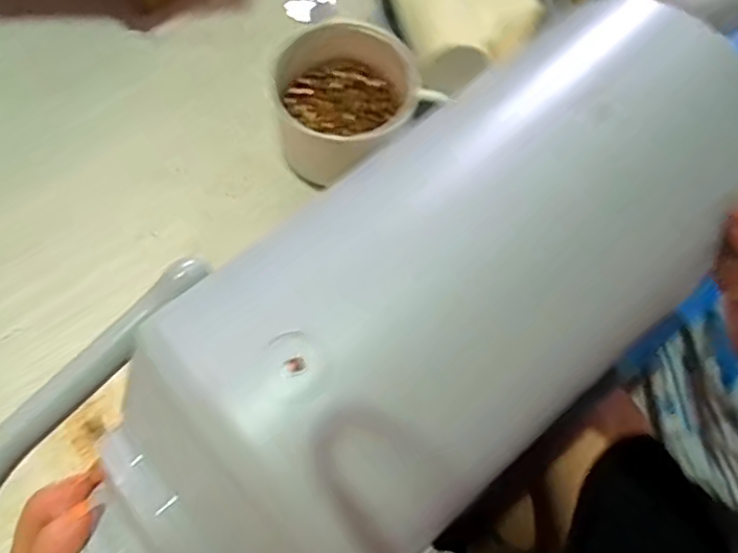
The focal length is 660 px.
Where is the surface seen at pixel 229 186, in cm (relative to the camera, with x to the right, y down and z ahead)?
(-11.6, -7.5, 54.3)

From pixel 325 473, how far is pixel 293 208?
325 mm

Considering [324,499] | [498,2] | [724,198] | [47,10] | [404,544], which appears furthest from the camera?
[47,10]

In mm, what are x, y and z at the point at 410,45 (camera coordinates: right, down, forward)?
(31, -177, 513)

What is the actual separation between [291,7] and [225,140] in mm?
151

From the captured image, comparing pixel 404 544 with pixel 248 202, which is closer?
pixel 404 544

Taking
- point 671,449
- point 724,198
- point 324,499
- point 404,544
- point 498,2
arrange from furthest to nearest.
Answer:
1. point 671,449
2. point 498,2
3. point 724,198
4. point 404,544
5. point 324,499

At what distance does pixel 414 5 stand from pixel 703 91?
26.8 centimetres

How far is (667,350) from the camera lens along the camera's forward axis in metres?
0.680

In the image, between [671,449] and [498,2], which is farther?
[671,449]

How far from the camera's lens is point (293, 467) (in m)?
0.227

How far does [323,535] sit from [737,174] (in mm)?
250

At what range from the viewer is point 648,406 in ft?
2.297

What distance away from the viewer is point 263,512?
0.736 ft

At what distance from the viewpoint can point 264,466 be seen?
0.736ft

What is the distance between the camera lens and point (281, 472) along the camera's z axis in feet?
0.740

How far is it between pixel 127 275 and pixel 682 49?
15.80 inches

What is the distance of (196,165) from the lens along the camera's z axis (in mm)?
552

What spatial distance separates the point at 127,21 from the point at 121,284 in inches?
10.19

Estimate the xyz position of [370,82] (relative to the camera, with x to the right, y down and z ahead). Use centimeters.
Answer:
(0.0, -15.6, 53.7)

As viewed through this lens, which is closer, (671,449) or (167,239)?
(167,239)

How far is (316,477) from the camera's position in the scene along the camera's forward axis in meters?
0.230

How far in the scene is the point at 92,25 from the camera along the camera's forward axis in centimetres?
59.5
